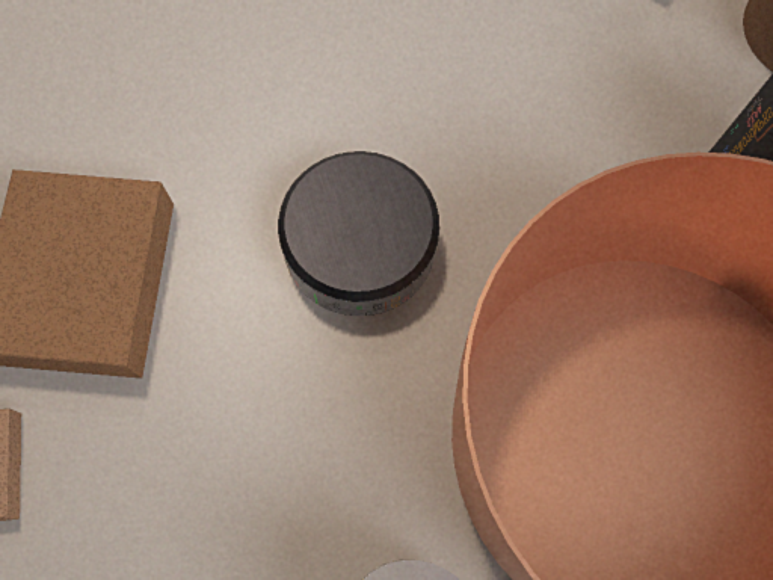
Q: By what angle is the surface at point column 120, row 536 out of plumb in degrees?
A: 90 degrees
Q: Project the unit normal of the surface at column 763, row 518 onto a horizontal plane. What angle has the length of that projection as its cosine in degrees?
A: 90 degrees
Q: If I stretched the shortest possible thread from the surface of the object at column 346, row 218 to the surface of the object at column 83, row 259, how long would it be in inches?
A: 2.6 inches
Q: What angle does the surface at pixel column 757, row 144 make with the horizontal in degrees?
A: 90 degrees
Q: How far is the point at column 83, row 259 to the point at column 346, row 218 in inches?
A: 5.4 inches
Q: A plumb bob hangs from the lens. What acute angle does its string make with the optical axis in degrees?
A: 18 degrees
